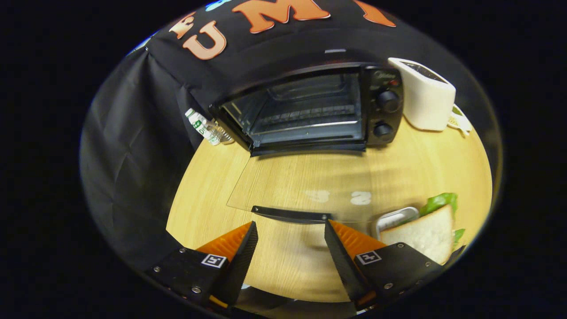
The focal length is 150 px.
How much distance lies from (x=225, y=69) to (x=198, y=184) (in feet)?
2.227

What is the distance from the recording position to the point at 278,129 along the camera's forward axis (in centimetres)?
34.3

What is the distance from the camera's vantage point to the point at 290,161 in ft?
1.084

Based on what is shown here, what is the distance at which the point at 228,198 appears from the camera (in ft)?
1.130

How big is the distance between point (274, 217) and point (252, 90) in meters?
0.264

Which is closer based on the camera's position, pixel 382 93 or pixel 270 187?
pixel 382 93

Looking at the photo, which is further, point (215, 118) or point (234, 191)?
point (234, 191)

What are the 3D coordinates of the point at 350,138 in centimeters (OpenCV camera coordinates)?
(12.4, -6.1, 26.3)

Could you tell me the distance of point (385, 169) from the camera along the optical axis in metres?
0.236

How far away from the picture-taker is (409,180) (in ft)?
0.661

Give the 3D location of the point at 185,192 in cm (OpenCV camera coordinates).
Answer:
(-38.2, 11.5, 43.9)

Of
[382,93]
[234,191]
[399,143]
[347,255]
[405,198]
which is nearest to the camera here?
[347,255]

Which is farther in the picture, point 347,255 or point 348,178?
point 348,178

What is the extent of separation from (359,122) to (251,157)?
0.860 feet

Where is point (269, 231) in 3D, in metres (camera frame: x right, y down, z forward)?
(-0.036, 0.152, 0.261)

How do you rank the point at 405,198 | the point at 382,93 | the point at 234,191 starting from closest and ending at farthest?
1. the point at 382,93
2. the point at 405,198
3. the point at 234,191

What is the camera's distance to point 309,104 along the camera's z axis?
0.356 meters

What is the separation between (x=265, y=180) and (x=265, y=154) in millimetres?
70

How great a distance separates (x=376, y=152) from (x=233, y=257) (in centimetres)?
30.6

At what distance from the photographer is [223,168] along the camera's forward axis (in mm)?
410

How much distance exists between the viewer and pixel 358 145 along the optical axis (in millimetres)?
259

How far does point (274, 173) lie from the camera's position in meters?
0.329

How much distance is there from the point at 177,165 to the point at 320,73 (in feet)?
3.270
